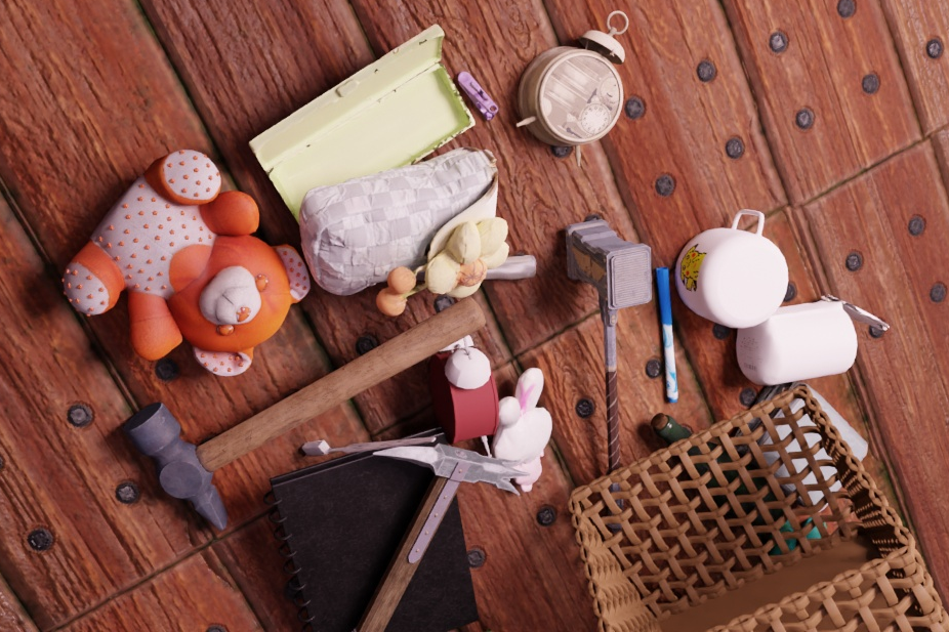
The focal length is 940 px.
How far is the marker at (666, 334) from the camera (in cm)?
95.0
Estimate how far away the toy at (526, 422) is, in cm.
90.5
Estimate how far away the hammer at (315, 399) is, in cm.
82.2
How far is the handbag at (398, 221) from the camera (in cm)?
80.1
